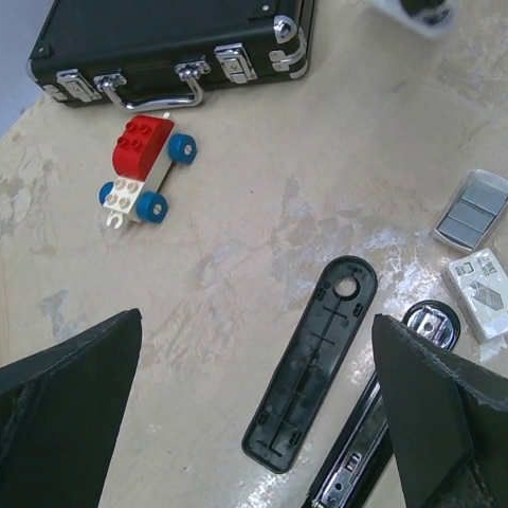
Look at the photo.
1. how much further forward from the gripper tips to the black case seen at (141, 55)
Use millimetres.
319
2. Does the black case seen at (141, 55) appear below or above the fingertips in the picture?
above
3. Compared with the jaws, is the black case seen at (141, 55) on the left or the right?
left
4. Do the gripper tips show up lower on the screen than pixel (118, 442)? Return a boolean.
false
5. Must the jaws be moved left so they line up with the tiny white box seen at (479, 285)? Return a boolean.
false
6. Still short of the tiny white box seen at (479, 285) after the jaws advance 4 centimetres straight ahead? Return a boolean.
true
